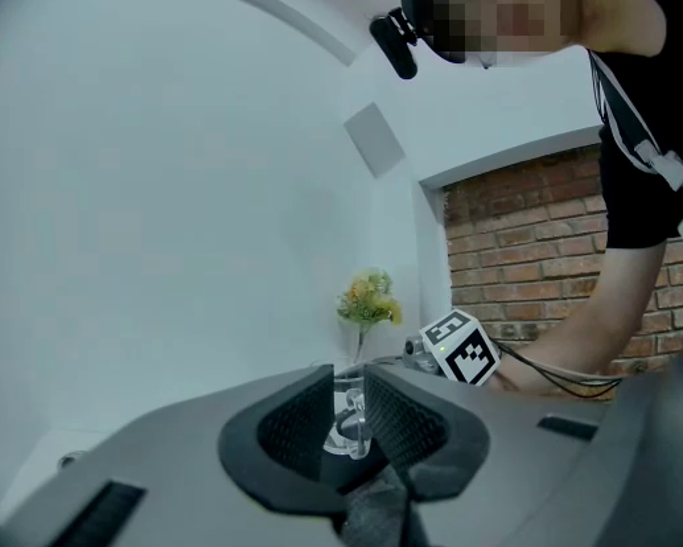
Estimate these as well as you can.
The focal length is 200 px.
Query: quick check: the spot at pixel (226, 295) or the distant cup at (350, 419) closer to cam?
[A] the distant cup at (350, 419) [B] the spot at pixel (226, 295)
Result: [A]
